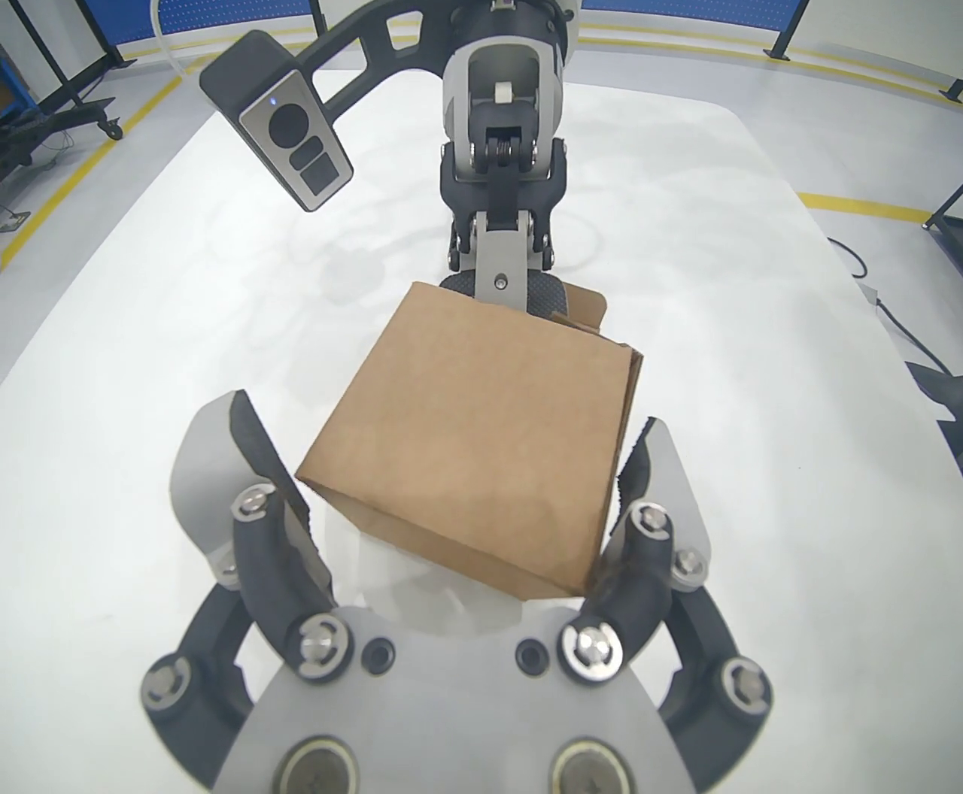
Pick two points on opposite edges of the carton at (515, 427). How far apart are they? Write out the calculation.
Physical span ≈ 8.3 cm
Edge pixels: (363, 363), (616, 471)
Span in pixels = √((616 - 363)² + (471 - 363)²) = 275 px
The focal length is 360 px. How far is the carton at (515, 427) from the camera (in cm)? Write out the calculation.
Distance = focal length × physical span / span in pixels = 360 × 8.3 / 275 = 10.9 cm
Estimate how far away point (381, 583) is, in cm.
15.5
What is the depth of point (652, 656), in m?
0.14
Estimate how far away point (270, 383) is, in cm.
20.2
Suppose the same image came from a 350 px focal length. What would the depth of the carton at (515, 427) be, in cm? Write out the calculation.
Distance = focal length × physical span / span in pixels = 350 × 8.3 / 275 = 10.6 cm
